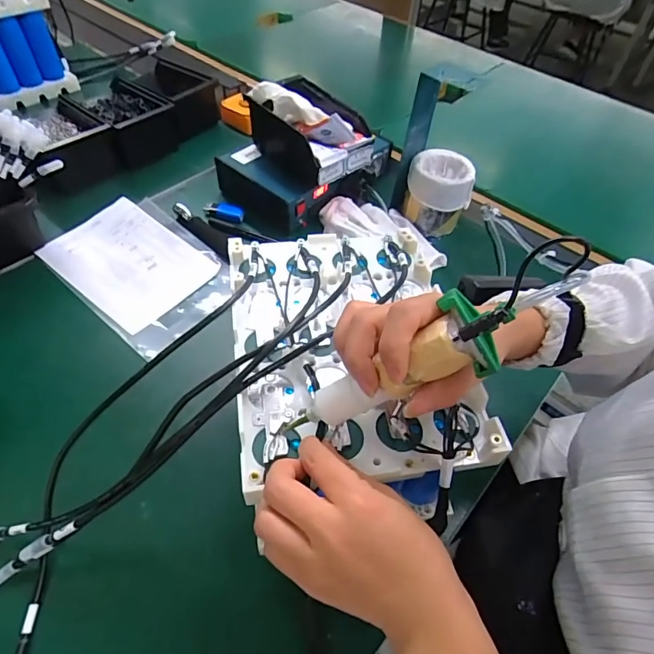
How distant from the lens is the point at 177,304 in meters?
0.563

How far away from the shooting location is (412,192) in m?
0.632

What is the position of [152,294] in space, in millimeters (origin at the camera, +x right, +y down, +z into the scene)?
(-225, -43, 578)

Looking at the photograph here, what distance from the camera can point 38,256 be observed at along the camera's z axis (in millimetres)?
600

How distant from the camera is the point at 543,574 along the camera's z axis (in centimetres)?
35.0

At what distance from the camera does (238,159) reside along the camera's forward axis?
0.670 meters

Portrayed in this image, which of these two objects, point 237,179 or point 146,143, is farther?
point 146,143

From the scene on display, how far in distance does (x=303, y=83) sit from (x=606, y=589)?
2.271 ft

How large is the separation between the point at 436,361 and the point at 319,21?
123.7 cm

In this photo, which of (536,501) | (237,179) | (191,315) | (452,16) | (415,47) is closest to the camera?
(536,501)

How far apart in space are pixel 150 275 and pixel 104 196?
0.187 metres

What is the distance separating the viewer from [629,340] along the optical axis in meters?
0.315

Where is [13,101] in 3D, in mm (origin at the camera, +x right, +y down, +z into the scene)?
(-572, -412, 825)

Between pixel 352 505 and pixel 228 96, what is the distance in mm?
820

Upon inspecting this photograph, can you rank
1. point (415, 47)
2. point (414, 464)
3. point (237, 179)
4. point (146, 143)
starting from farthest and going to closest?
point (415, 47), point (146, 143), point (237, 179), point (414, 464)

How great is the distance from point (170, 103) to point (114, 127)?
0.104 meters

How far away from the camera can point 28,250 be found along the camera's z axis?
600 mm

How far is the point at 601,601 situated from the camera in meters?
0.217

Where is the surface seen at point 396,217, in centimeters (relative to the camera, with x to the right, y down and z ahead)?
(10.4, -16.3, 66.0)

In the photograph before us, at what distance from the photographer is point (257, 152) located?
0.677 metres

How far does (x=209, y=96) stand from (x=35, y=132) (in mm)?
383

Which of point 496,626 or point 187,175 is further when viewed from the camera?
point 187,175

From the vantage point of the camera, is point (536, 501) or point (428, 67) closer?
point (536, 501)
